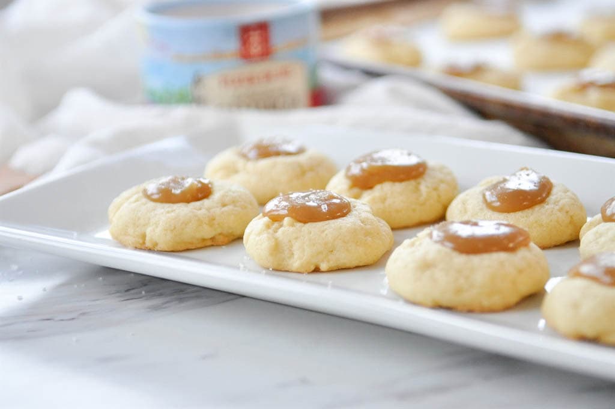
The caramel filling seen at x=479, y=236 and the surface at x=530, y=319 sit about 32 millimeters from each other.
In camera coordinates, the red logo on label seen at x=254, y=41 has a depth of 573 millimeters.
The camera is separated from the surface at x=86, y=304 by 414 millimeters.
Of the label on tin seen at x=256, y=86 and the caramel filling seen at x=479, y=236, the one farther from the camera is the label on tin.
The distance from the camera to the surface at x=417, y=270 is 382 millimeters.
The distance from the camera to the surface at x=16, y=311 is 414 millimeters.
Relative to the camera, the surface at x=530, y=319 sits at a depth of 374 millimeters.
